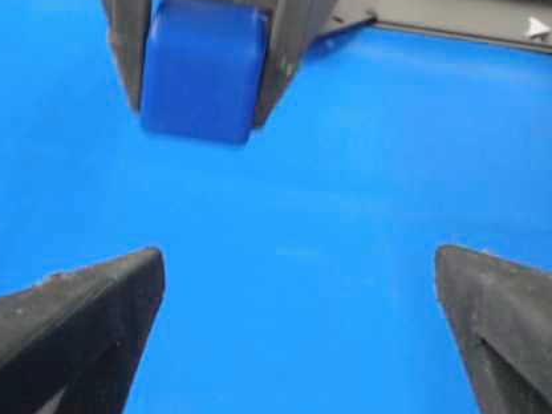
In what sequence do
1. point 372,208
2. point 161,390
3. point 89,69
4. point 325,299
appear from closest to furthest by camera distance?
point 161,390 < point 325,299 < point 372,208 < point 89,69

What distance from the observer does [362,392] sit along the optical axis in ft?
1.539

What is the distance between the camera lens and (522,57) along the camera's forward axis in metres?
0.770

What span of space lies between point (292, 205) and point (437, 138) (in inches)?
5.80

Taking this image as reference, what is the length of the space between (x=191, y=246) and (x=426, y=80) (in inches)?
11.29

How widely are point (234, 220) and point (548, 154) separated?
0.878 feet

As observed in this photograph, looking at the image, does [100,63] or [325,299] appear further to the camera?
[100,63]

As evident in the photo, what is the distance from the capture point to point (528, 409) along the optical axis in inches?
4.77

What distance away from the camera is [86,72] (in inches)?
26.02

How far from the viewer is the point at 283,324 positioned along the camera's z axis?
1.631 feet

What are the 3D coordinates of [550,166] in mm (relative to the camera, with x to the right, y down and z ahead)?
(210, -31, 655)

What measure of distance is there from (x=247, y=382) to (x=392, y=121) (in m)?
0.283

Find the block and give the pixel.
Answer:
[198, 68]

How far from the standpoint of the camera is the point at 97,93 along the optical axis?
2.107 ft

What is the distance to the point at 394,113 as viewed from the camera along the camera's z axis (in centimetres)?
67.7

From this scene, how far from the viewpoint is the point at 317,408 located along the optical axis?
45.7 centimetres

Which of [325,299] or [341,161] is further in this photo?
[341,161]

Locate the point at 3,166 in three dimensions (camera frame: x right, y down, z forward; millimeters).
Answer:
(-175, -26, 564)
